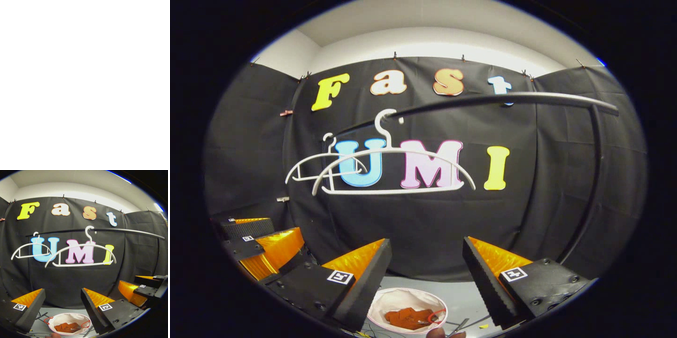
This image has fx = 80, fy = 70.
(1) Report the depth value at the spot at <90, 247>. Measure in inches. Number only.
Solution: 36.8
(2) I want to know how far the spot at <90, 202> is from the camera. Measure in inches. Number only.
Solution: 36.4
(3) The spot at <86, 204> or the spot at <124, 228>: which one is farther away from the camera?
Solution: spot at <124, 228>
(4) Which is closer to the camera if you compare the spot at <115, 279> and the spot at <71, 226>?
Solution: spot at <71, 226>
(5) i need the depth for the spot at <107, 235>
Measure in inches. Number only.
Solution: 39.1
